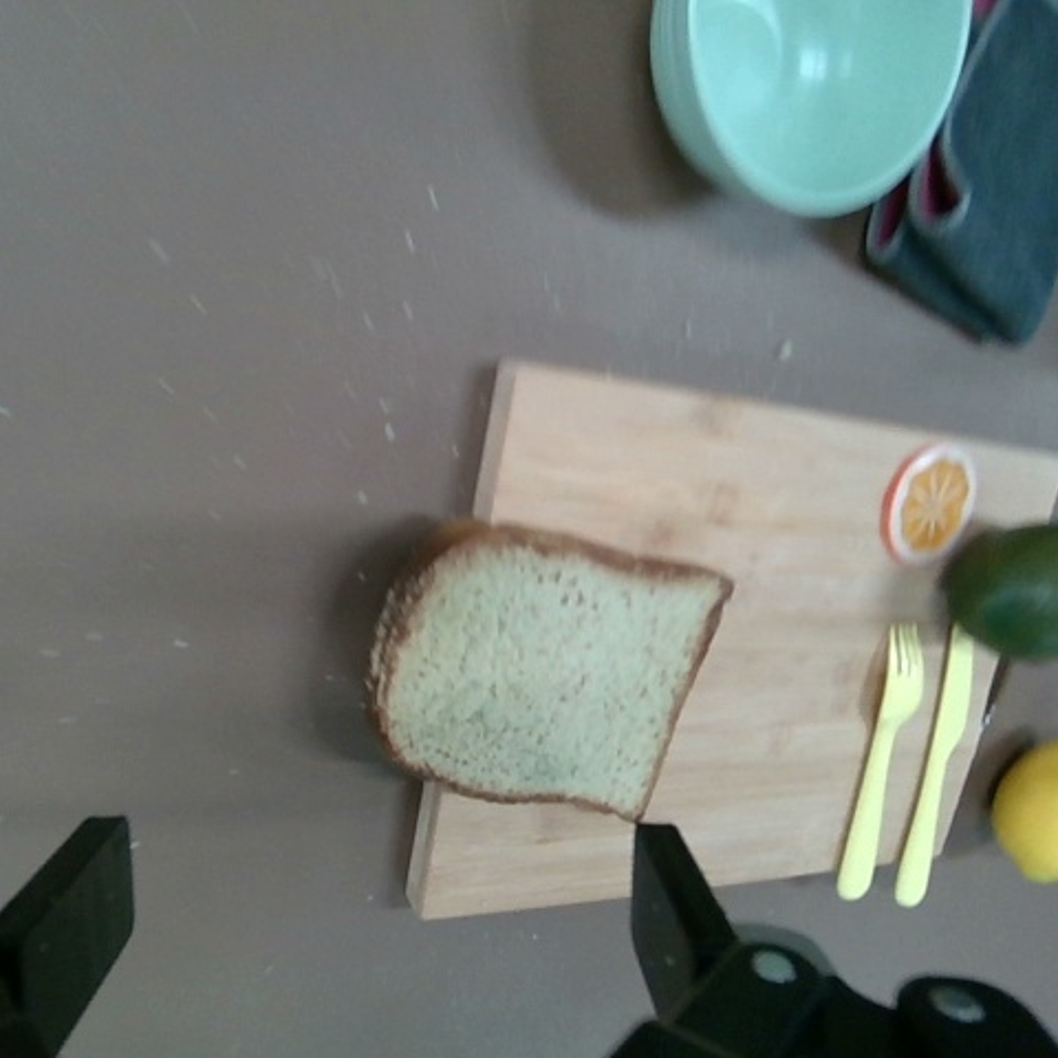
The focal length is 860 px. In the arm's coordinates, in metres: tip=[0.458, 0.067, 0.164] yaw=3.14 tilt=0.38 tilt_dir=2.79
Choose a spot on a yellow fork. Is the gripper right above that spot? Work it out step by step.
Yellow fork: at (898, 706)
Going straight down, the gripper lands at: (250, 592)
Error right in the picture ≈ 0.312 m
Error up in the picture ≈ -0.094 m
Picture right, in the arm's axes = (cos(yaw), sin(yaw)) = (cos(3.14), sin(3.14)) = (-1.000, 0.002)
Picture up, in the arm's axes = (-sin(yaw), cos(yaw)) = (-0.002, -1.000)
Move = error right * picture right + error up * picture up = 0.312 * (-1.000, 0.002) + (-0.094) * (-0.002, -1.000) = (-0.312, 0.095) m
Goal = tip + move = (0.458, 0.067) + (-0.312, 0.095) = (0.146, 0.162) m
Distance to move = sqrt((-0.312)^2 + 0.095^2) = 0.326 m
Lined up (within 0.02 m)? 0.326 >= 0.02, so no
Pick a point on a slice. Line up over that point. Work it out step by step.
Slice: at (536, 655)
Going straight down, the gripper lands at: (250, 592)
Error right in the picture ≈ 0.105 m
Error up in the picture ≈ -0.031 m
Picture right, in the arm's axes = (cos(yaw), sin(yaw)) = (cos(3.14), sin(3.14)) = (-1.000, 0.002)
Picture up, in the arm's axes = (-sin(yaw), cos(yaw)) = (-0.002, -1.000)
Move = error right * picture right + error up * picture up = 0.105 * (-1.000, 0.002) + (-0.031) * (-0.002, -1.000) = (-0.105, 0.031) m
Goal = tip + move = (0.458, 0.067) + (-0.105, 0.031) = (0.353, 0.098) m
Distance to move = sqrt((-0.105)^2 + 0.031^2) = 0.109 m
Lined up before the move (within 0.02 m)? 0.109 >= 0.02, so no
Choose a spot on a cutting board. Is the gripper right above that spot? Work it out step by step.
Cutting board: at (761, 494)
Going straight down, the gripper lands at: (250, 592)
Error right in the picture ≈ 0.221 m
Error up in the picture ≈ 0.021 m
Picture right, in the arm's axes = (cos(yaw), sin(yaw)) = (cos(3.14), sin(3.14)) = (-1.000, 0.002)
Picture up, in the arm's axes = (-sin(yaw), cos(yaw)) = (-0.002, -1.000)
Move = error right * picture right + error up * picture up = 0.221 * (-1.000, 0.002) + 0.021 * (-0.002, -1.000) = (-0.221, -0.021) m
Goal = tip + move = (0.458, 0.067) + (-0.221, -0.021) = (0.237, 0.046) m
Distance to move = sqrt((-0.221)^2 + (-0.021)^2) = 0.222 m
Lined up (within 0.02 m)? 0.222 >= 0.02, so no
